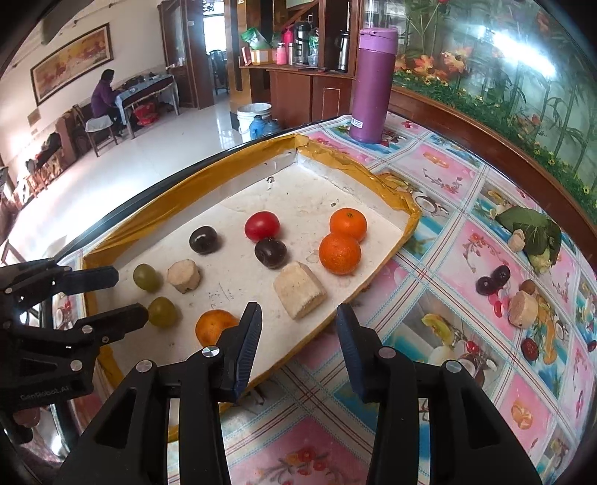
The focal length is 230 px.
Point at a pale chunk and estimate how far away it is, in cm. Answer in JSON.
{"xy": [299, 290], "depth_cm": 15.6}
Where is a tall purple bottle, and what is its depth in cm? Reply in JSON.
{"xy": [363, 127], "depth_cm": 34.5}
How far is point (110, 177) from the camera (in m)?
1.784
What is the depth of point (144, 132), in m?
2.498
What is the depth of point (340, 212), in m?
0.205
